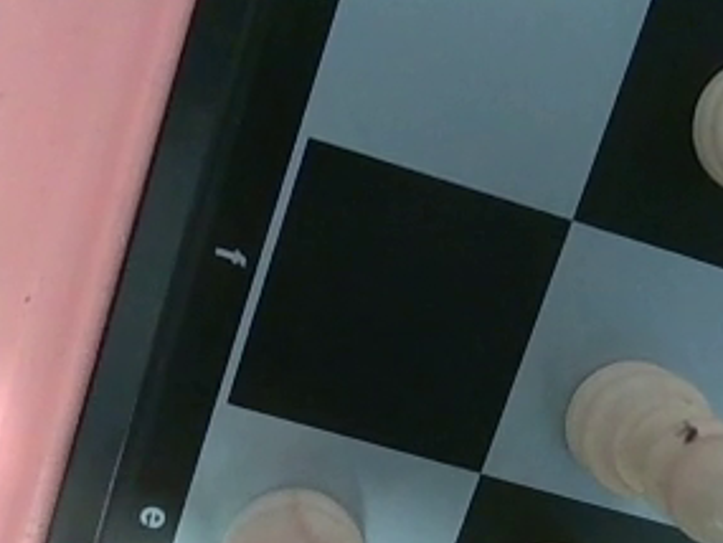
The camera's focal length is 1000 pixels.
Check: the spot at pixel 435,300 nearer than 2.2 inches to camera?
no
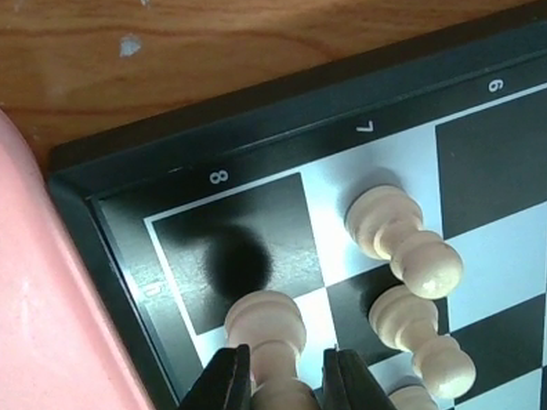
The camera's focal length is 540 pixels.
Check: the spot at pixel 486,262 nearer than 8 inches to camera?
yes
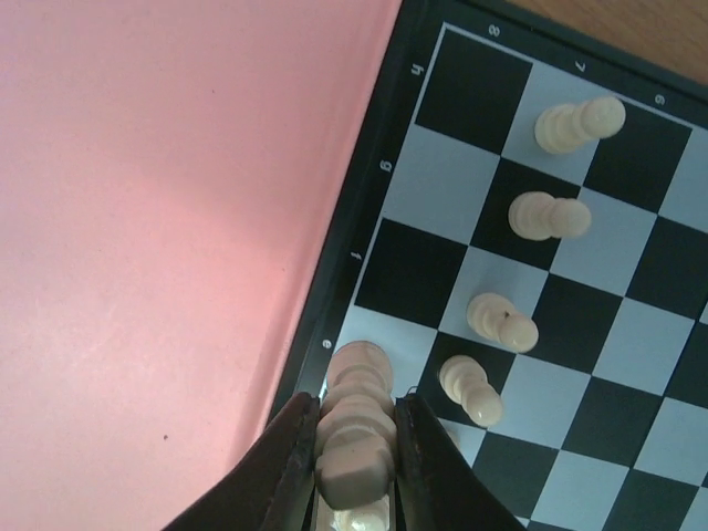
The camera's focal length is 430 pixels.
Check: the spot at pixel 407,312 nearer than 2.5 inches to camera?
no
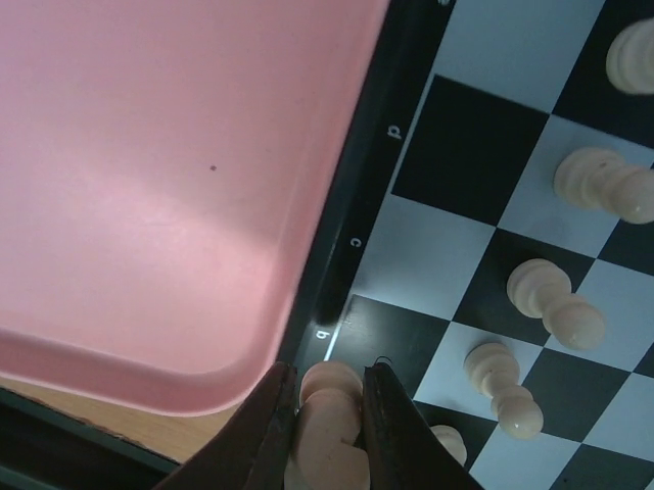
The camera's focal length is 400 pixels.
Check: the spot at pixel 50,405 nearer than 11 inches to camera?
yes
